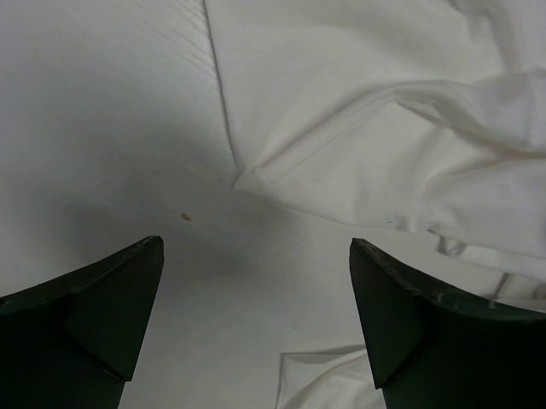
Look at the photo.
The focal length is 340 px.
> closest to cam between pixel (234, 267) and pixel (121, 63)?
pixel (121, 63)
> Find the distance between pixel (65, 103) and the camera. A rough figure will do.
171 millimetres
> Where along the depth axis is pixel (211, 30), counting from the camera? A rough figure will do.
170 millimetres
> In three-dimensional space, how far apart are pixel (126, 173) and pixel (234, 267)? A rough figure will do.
86 millimetres
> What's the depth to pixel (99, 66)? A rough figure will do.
168 millimetres
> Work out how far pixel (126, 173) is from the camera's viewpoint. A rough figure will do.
186 millimetres
